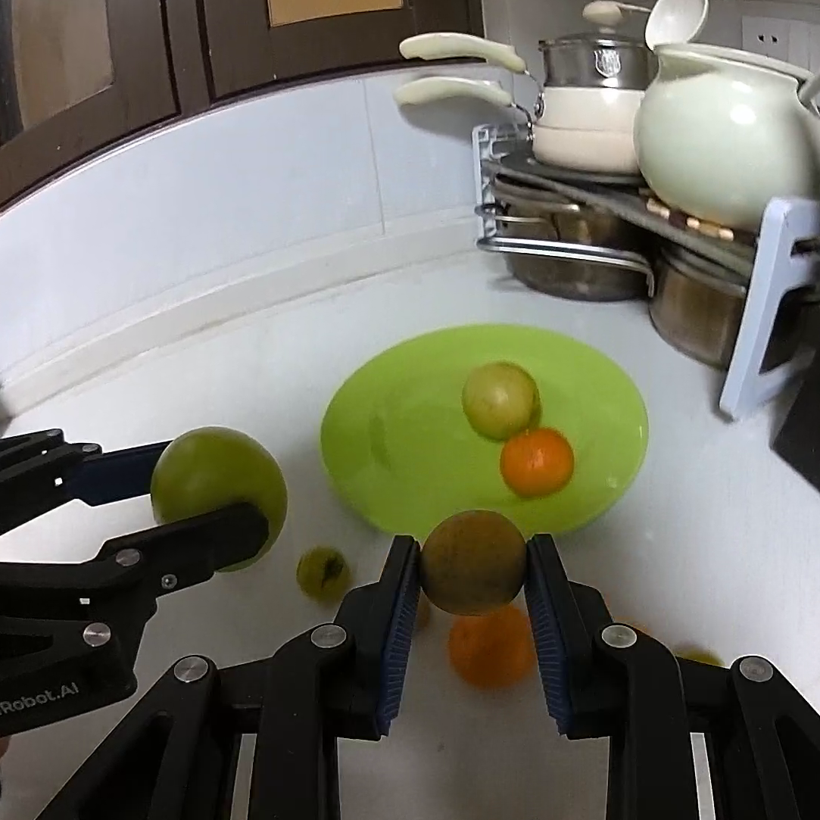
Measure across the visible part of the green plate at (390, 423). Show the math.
Physical span ≈ 21.8 cm
Edge pixels: (319, 433), (648, 428)
Apparent span = √((648 - 319)² + (433 - 428)²) = 329 px
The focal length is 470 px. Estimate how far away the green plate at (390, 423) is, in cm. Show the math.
Depth = focal length · physical span / apparent span = 470 · 21.8 / 329 = 31.1 cm
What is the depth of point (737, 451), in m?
0.292
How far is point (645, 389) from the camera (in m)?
0.349
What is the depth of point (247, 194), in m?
0.435
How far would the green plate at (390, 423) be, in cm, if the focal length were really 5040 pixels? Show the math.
Depth = focal length · physical span / apparent span = 5040 · 21.8 / 329 = 334.0 cm
